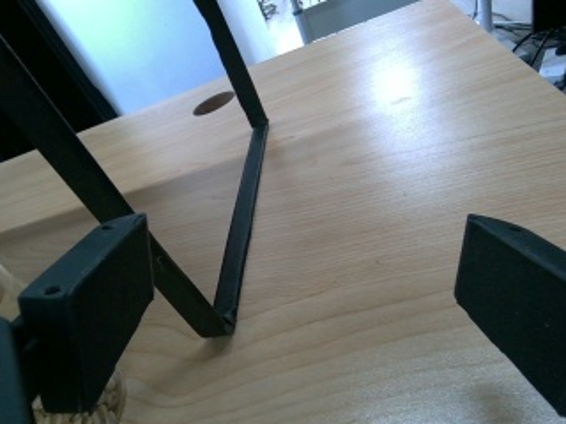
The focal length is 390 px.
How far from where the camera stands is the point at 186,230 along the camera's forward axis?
0.239 metres

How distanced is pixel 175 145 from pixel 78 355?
1.020 feet

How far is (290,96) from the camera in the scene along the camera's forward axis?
1.120 feet

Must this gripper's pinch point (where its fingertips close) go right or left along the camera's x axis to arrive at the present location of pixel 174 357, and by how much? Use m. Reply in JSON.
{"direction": "left", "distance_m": 0.052}

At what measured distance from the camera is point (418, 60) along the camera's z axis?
302mm

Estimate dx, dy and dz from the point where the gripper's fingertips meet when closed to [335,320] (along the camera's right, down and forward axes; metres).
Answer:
(0.016, 0.037, 0.040)

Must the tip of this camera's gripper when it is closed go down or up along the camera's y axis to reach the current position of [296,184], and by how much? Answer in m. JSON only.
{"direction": "up", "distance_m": 0.023}

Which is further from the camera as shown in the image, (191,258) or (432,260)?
(191,258)

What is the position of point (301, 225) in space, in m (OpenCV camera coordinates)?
(0.010, 0.007, 0.203)

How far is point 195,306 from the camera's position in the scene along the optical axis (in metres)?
0.145

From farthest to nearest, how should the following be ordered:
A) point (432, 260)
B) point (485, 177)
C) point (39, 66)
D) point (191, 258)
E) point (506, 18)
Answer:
point (506, 18) > point (39, 66) > point (191, 258) > point (485, 177) > point (432, 260)

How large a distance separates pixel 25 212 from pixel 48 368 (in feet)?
1.231

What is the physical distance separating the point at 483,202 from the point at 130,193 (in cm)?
25.7

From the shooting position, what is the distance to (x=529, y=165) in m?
0.178

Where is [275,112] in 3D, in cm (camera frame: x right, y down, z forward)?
(-0.7, -8.5, 32.7)

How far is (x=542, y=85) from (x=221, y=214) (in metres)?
0.199

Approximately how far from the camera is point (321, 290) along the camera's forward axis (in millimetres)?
166

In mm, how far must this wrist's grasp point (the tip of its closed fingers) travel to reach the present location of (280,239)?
89

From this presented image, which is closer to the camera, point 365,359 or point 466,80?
point 365,359

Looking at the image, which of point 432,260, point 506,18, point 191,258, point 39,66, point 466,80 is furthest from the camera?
point 506,18

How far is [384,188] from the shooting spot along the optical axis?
0.664 ft

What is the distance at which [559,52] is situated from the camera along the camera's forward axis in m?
1.457

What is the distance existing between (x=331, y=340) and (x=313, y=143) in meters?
0.149

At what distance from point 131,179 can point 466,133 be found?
262 millimetres

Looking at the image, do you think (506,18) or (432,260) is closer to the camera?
(432,260)

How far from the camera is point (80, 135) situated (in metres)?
0.511

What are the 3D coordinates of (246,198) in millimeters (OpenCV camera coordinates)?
(-22, -8, 234)
